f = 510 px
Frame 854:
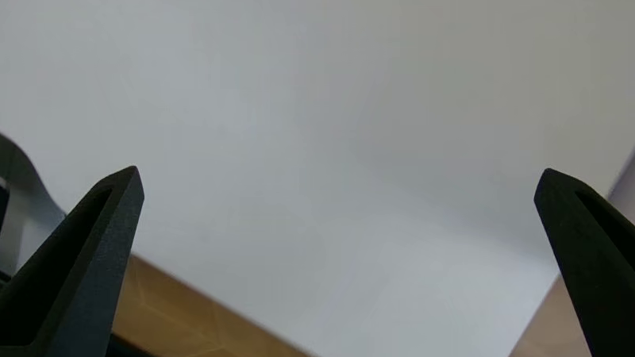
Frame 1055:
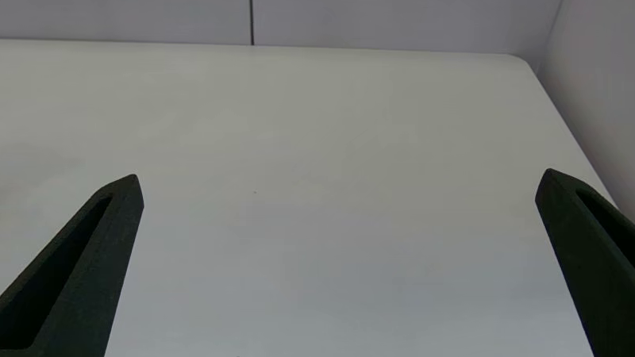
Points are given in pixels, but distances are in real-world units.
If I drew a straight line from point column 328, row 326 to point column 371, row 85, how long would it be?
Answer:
32.8 centimeters
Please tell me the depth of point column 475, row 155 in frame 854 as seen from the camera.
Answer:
48.6 centimeters
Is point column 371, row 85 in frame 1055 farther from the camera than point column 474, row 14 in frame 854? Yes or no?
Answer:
yes
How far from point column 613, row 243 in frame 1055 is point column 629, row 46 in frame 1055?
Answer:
46.6 centimeters
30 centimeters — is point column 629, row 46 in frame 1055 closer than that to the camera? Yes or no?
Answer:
no
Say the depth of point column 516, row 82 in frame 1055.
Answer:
60.4 centimeters
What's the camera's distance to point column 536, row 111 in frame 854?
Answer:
50.7 centimeters
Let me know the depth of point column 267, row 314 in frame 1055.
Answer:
34.2 centimeters
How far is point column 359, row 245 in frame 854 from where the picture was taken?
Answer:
45.0 centimeters
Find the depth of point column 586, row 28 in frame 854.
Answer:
51.9 centimeters
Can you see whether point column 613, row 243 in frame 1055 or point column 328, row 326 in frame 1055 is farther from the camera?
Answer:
point column 328, row 326 in frame 1055
